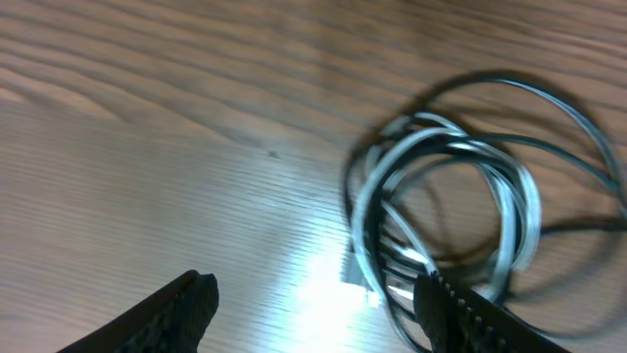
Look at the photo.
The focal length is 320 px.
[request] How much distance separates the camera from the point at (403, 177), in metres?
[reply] about 0.200 metres
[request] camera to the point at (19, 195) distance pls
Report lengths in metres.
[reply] about 0.225 metres
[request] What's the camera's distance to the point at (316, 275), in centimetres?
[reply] about 22.7 centimetres
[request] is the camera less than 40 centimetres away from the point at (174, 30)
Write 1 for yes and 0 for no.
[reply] 1
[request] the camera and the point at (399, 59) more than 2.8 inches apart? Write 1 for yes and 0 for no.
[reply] 1
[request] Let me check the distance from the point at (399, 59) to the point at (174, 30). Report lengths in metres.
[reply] about 0.130 metres
